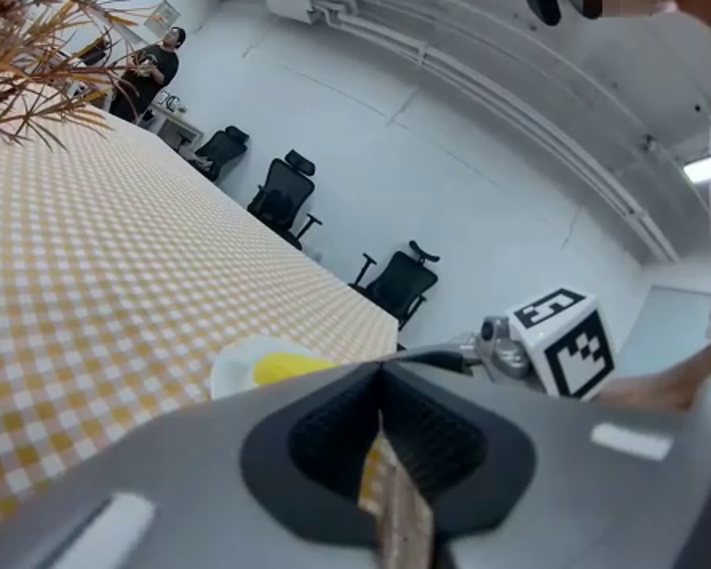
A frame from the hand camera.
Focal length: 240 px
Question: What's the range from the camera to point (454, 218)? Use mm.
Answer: 2269 millimetres

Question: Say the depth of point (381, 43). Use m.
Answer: 1.771 metres

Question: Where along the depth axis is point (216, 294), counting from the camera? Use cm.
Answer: 27.4 centimetres

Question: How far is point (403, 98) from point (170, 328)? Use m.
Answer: 2.998 metres

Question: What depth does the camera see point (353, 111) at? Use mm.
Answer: 2287 millimetres

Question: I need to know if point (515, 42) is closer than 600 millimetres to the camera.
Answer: no

